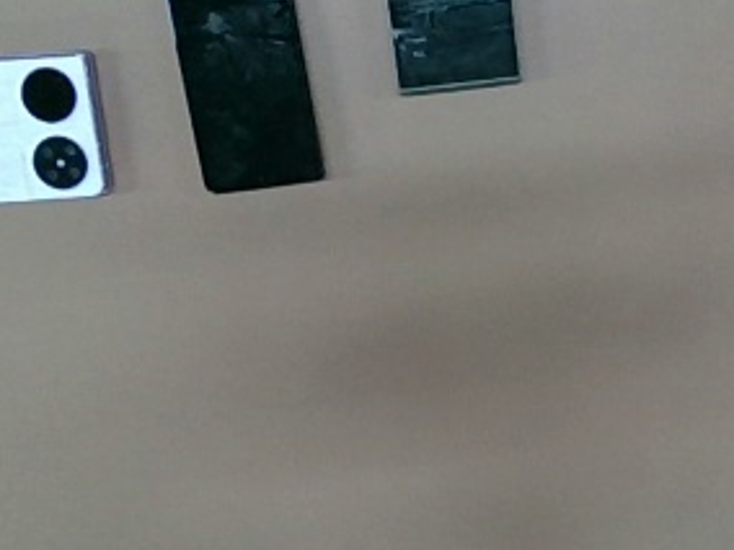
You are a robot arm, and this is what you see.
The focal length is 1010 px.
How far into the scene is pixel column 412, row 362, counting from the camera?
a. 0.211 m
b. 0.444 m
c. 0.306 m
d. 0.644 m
d
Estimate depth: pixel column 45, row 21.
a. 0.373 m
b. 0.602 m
b
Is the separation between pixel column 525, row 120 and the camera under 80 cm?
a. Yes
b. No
a
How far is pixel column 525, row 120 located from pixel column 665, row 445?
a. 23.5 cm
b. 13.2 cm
a
